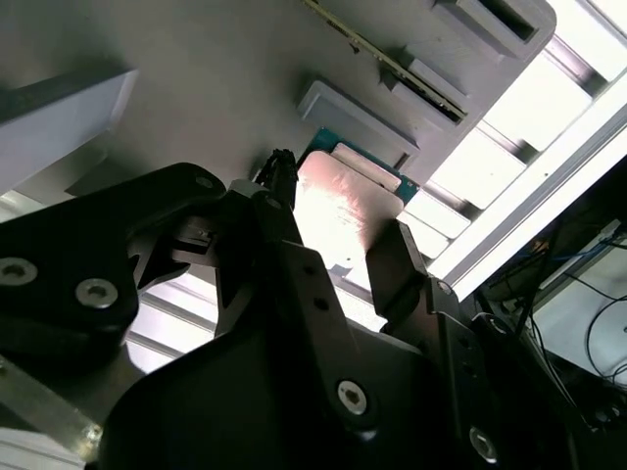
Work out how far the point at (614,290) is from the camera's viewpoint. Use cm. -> I'd estimate 113.8cm.
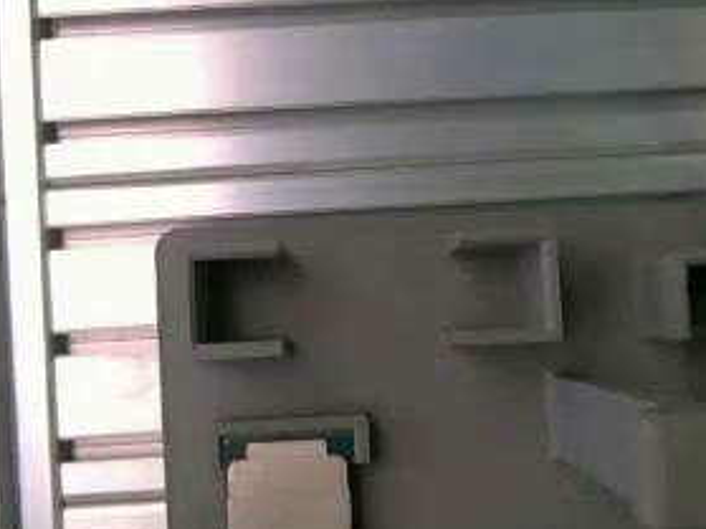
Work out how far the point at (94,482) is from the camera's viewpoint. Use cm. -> I'd estimate 37.4cm.
